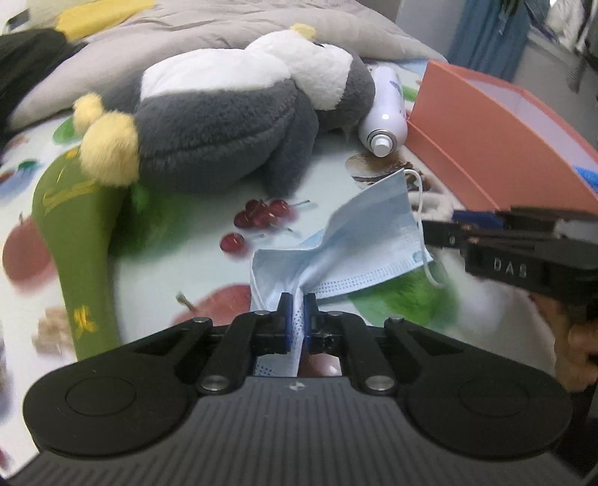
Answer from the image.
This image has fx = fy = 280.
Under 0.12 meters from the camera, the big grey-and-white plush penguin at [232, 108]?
No.
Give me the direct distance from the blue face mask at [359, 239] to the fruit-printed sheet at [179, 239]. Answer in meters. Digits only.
0.135
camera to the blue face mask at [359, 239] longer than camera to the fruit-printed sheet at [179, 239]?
No.
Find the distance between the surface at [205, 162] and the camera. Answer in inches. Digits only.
6.5
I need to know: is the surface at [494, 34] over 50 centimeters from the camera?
Yes.
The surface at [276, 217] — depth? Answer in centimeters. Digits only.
23.4
